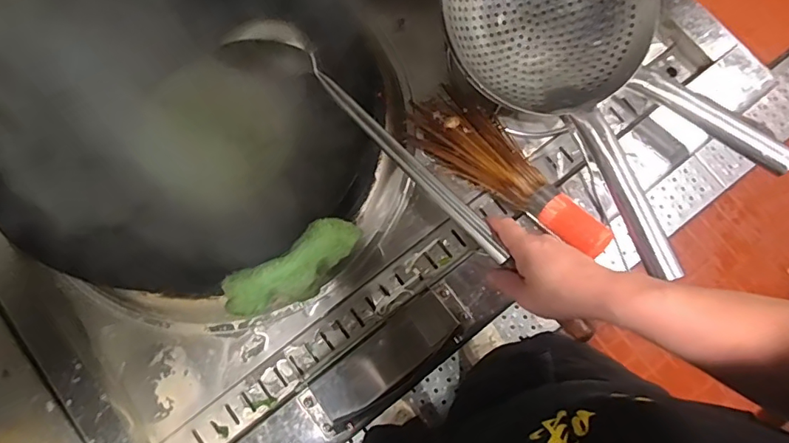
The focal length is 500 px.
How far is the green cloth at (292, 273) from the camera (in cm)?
52.7
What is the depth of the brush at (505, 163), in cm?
65.6
